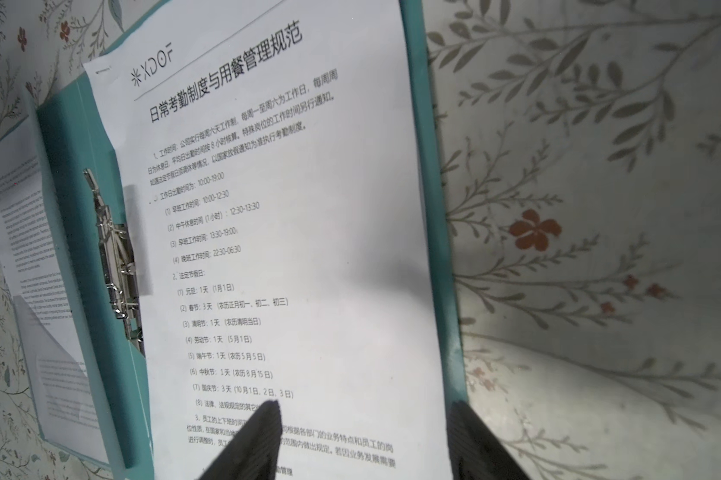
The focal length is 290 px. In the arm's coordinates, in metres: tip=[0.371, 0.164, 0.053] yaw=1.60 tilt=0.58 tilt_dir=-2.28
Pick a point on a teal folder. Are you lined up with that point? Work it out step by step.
Teal folder: at (79, 148)
Spot straight below the gripper: (400, 365)
Gap right in the picture ≈ -0.264 m
Gap up in the picture ≈ 0.116 m
Picture right, in the arm's axes = (cos(yaw), sin(yaw)) = (cos(1.60), sin(1.60)) = (-0.029, 1.000)
Picture up, in the arm's axes = (-sin(yaw), cos(yaw)) = (-1.000, -0.029)
Move = gap right · picture right + gap up · picture up = -0.264 · (-0.029, 1.000) + 0.116 · (-1.000, -0.029) = (-0.108, -0.267) m
New position = tip + move = (0.371, 0.164) + (-0.108, -0.267) = (0.263, -0.103) m
Length of the move = √((-0.108)² + (-0.267)²) = 0.288 m
Lined up (within 0.02 m)? 0.288 ≥ 0.02, so no
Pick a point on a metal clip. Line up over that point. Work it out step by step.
Metal clip: at (113, 236)
Spot straight below the gripper: (400, 365)
Gap right in the picture ≈ -0.213 m
Gap up in the picture ≈ 0.051 m
Picture right, in the arm's axes = (cos(yaw), sin(yaw)) = (cos(1.60), sin(1.60)) = (-0.029, 1.000)
Picture up, in the arm's axes = (-sin(yaw), cos(yaw)) = (-1.000, -0.029)
Move = gap right · picture right + gap up · picture up = -0.213 · (-0.029, 1.000) + 0.051 · (-1.000, -0.029) = (-0.045, -0.214) m
New position = tip + move = (0.371, 0.164) + (-0.045, -0.214) = (0.326, -0.050) m
Length of the move = √((-0.045)² + (-0.214)²) = 0.219 m
Lined up already (within 0.02 m)? 0.219 ≥ 0.02, so no
